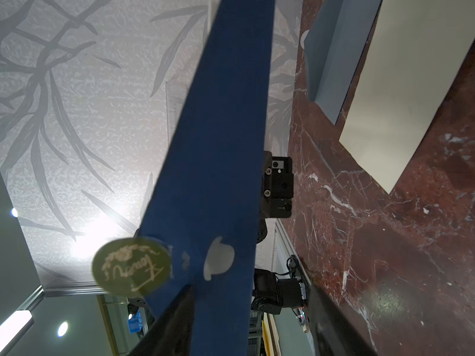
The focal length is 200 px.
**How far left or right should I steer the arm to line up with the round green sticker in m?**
left 0.047

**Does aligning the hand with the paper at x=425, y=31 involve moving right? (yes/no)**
yes

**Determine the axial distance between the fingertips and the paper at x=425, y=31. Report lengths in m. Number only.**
0.193

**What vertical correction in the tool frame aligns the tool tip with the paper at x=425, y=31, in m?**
up 0.124

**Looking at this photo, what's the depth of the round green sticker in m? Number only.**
0.085

